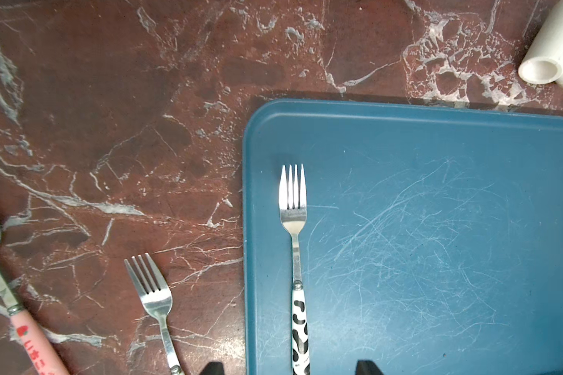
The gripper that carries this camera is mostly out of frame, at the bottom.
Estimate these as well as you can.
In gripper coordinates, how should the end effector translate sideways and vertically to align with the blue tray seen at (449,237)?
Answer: It's 15.7 centimeters right and 3.6 centimeters down in the gripper's frame.
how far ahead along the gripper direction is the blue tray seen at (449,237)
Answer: Looks like 15.9 centimeters.
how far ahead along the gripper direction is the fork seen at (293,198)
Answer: Looks like 14.4 centimeters.
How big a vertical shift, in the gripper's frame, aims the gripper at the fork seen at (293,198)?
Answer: It's 0.8 centimeters up.
